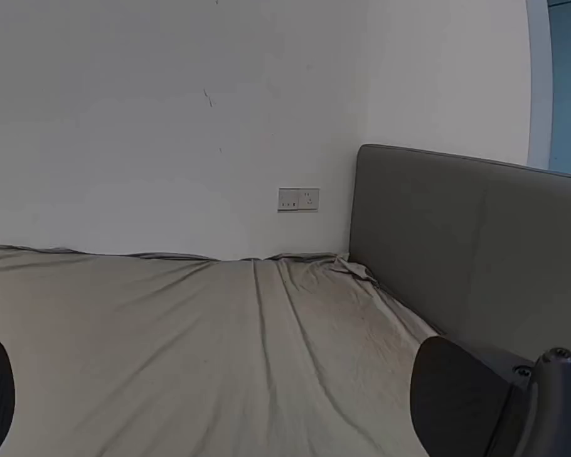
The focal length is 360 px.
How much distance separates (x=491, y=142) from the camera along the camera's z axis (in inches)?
34.11

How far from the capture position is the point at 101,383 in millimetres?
661

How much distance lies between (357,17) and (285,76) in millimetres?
440

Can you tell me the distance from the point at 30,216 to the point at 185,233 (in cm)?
66.0

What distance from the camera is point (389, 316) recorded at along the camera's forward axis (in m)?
1.11

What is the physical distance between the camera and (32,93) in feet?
3.48

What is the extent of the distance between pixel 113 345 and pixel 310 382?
483 mm

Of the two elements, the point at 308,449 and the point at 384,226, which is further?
the point at 384,226

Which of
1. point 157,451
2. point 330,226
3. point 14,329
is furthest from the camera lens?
point 330,226

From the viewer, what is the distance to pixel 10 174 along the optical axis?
44.13 inches

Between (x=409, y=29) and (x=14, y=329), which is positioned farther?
(x=409, y=29)

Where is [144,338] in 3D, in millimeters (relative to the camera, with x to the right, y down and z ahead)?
(-352, 296, 852)

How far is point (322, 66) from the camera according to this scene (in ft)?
4.50

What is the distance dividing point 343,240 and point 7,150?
1499 mm

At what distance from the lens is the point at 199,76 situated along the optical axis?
4.081 ft

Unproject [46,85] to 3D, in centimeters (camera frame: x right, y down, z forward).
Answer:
(-90.1, -53.5, 106.8)

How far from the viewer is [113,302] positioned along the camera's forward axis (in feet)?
3.25

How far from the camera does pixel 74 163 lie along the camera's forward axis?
1195mm

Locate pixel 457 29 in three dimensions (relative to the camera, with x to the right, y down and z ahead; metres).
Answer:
(0.553, -0.564, 0.902)

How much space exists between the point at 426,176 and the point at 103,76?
1.20 metres

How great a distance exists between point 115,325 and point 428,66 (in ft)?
4.12

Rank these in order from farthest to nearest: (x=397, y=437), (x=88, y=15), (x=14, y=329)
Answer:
(x=88, y=15)
(x=14, y=329)
(x=397, y=437)

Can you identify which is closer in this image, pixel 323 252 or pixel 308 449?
pixel 308 449
